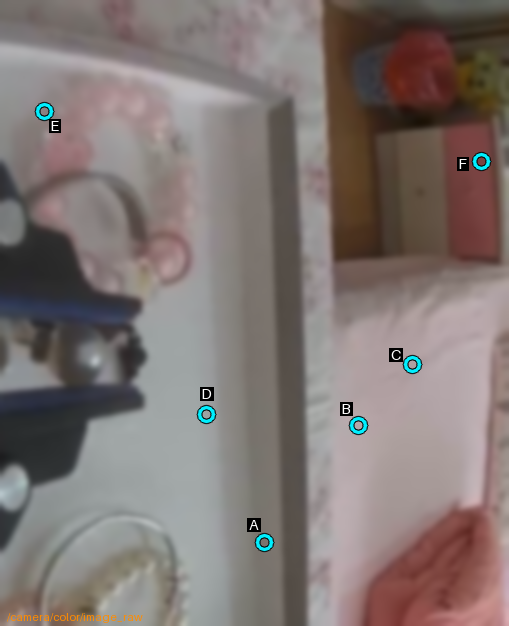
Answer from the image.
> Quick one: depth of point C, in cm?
117.3 cm
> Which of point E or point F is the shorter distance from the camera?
point E
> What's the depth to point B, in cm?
101.0 cm
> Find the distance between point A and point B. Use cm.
74.6 cm
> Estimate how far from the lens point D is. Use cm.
26.5 cm
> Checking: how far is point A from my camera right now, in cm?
28.9 cm
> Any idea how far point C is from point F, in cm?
86.6 cm
